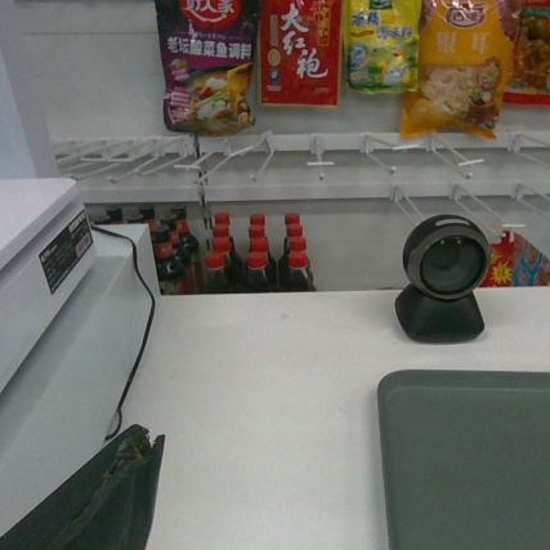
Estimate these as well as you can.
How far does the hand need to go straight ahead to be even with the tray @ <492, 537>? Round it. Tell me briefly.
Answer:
Roughly 6 in.
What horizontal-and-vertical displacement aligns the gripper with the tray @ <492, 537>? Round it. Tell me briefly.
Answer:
4 in right and 10 in down, roughly.
